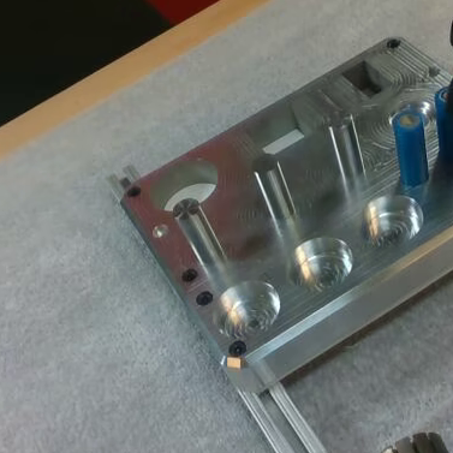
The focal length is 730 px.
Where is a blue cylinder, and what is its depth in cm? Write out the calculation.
Position in the image: (409, 121)
Edges: (406, 109), (414, 185)
Apparent size = √((414 − 406)² + (185 − 109)²) = 76 px
Actual size ≈ 4.6 cm
Distance = focal length × actual size / apparent size = 730 × 4.6 / 76 = 44.2 cm
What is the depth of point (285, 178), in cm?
47.7
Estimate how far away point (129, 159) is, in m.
0.603
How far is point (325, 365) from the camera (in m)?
0.446
